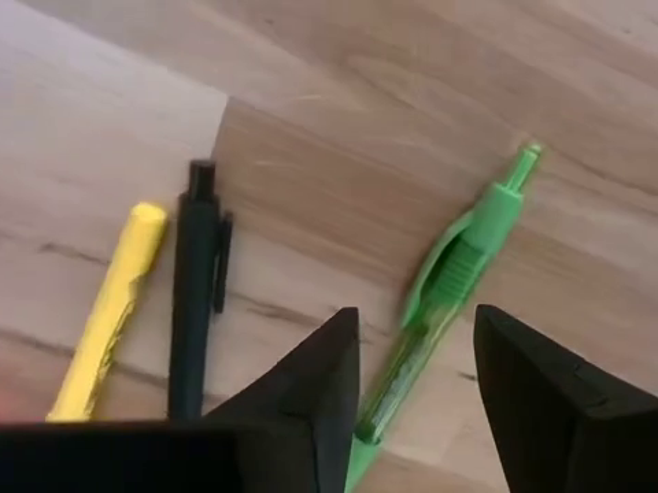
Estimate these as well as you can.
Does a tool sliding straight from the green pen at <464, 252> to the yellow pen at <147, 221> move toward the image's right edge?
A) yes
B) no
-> B
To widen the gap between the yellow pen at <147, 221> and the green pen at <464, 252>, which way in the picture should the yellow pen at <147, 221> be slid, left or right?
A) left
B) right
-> A
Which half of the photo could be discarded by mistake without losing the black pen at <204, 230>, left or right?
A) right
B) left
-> A
